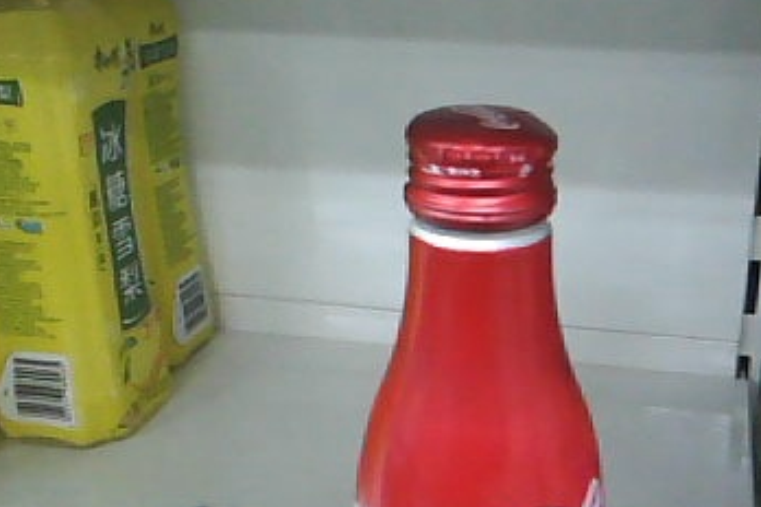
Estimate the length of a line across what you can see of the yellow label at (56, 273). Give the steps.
Actual span ≈ 16.9 cm
Edge pixels: (18, 10), (82, 444)
Apparent span = √((82 - 18)² + (444 - 10)²) = 439 px
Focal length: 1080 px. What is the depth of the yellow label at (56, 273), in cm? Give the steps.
Depth = focal length × actual span / apparent span = 1080 × 16.9 / 439 = 41.6 cm
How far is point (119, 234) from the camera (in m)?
0.435
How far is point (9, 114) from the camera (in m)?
0.392
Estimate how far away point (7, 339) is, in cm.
42.9
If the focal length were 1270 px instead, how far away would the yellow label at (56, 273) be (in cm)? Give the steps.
Depth = focal length × actual span / apparent span = 1270 × 16.9 / 439 = 48.9 cm
